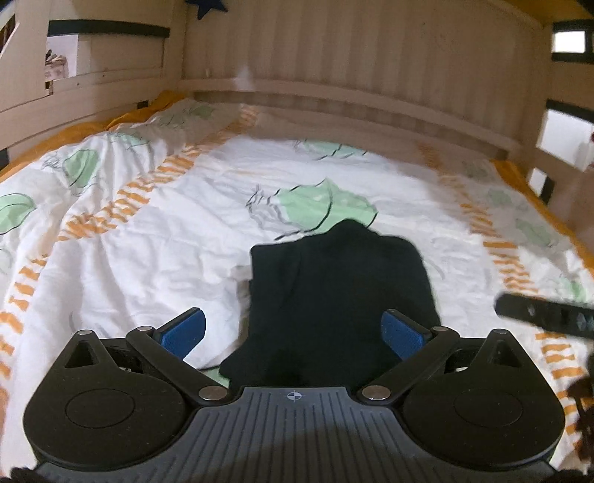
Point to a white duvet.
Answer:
(149, 242)

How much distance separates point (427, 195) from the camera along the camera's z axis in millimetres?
696

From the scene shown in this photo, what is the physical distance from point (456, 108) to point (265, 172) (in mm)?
1057

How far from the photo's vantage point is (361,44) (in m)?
0.991

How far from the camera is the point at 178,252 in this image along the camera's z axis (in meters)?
0.394

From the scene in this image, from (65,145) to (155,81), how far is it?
2.210 feet

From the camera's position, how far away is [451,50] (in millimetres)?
897

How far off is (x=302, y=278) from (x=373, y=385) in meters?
0.243

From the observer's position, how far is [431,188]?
728mm

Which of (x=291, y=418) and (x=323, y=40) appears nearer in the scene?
(x=291, y=418)

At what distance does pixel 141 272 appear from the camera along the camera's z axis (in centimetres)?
34.4

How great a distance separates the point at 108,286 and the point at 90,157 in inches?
18.60

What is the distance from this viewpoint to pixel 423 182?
0.740 metres

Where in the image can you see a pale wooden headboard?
(353,67)

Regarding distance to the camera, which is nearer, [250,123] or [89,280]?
[89,280]

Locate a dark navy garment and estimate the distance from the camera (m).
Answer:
(334,297), 0.279 m

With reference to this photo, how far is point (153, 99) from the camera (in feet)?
3.338

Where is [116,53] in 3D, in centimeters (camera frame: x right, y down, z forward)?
(-69.7, -77.2, 70.7)

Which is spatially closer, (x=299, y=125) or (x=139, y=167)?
(x=139, y=167)

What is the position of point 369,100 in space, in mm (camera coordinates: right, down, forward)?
(351, -684, 1110)
